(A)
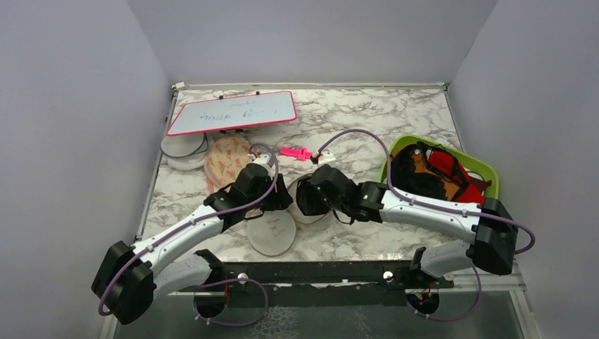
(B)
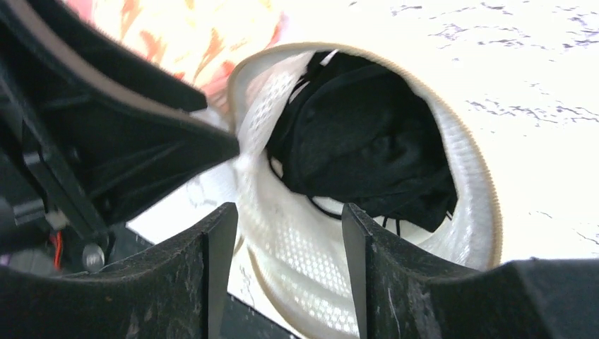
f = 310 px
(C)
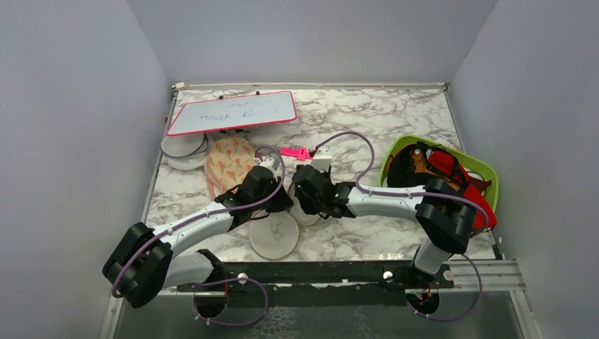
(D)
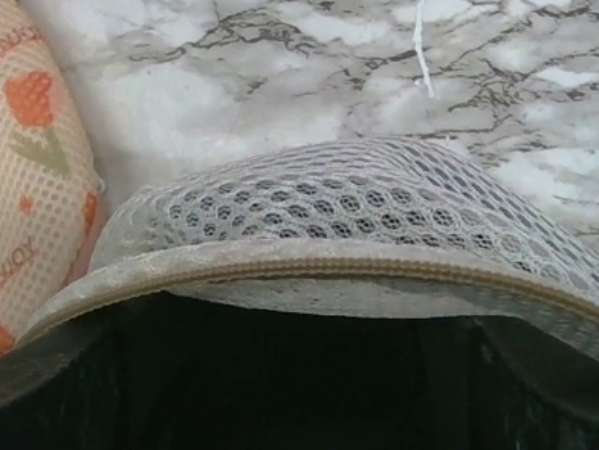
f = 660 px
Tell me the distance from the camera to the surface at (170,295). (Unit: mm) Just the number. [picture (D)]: 131
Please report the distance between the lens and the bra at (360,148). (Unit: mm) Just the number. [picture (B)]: 230
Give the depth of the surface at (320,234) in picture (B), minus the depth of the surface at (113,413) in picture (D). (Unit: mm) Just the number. 128
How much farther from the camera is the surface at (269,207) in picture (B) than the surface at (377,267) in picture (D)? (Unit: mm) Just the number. 97
